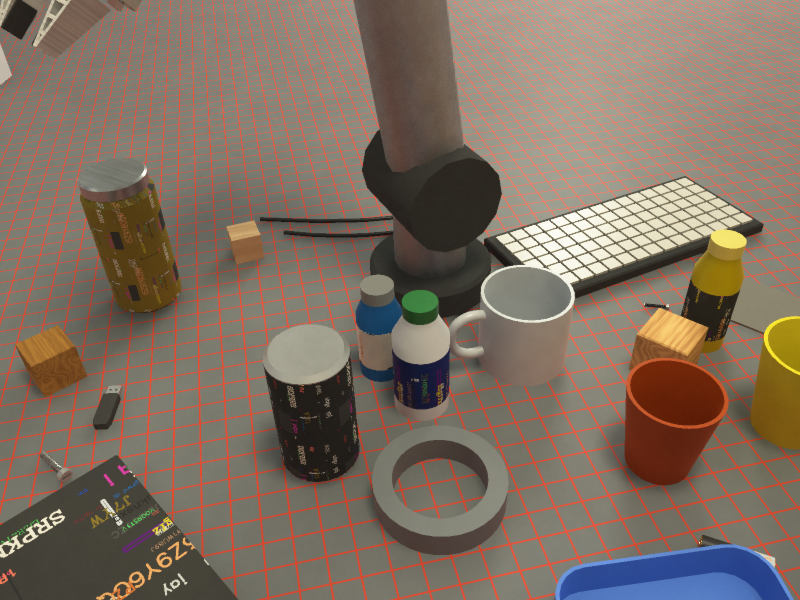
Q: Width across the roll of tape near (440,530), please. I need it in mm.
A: 104
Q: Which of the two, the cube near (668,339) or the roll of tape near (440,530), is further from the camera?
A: cube
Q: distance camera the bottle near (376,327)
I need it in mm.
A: 659
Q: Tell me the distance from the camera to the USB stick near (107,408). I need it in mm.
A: 673
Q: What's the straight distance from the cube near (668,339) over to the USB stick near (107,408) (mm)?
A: 510
